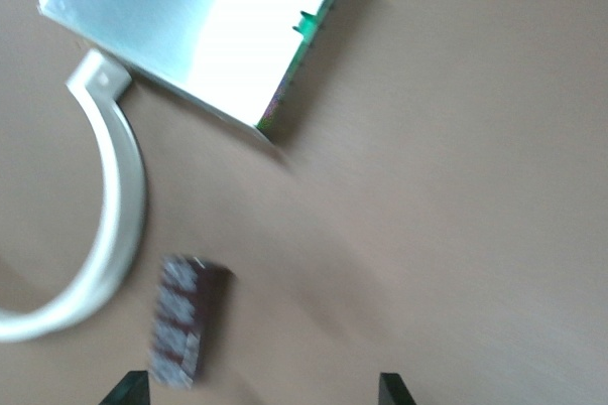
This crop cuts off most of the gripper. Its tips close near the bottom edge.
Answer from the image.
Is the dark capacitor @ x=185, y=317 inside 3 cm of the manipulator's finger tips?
nope
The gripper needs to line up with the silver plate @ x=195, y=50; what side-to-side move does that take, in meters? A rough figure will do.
left: 0.03 m
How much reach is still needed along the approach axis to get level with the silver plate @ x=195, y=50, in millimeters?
25 mm
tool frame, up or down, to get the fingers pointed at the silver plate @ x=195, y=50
up
